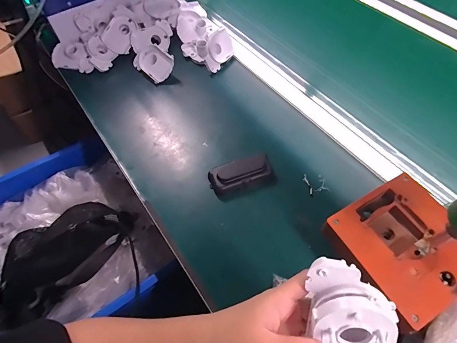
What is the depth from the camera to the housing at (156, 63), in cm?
67.0
